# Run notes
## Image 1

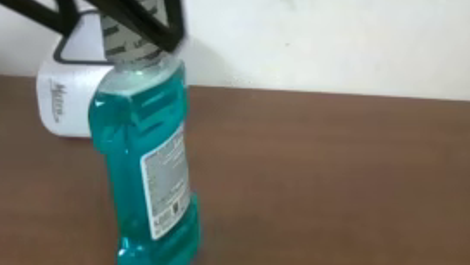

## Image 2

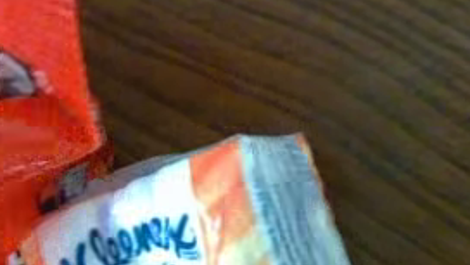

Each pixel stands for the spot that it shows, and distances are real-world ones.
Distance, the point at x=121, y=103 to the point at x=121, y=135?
7 mm.
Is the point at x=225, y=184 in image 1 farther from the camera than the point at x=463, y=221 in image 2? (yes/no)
Yes.
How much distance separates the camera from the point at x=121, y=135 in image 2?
132 mm.
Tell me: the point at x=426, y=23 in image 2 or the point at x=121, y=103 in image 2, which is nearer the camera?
The point at x=426, y=23 in image 2.
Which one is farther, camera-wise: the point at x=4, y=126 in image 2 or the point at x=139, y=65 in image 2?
The point at x=139, y=65 in image 2.
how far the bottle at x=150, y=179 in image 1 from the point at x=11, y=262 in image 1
140 mm.
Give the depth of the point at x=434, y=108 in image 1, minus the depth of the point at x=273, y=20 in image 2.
466 mm.
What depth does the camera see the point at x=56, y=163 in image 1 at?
514 mm.
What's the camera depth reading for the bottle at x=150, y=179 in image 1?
322 mm.
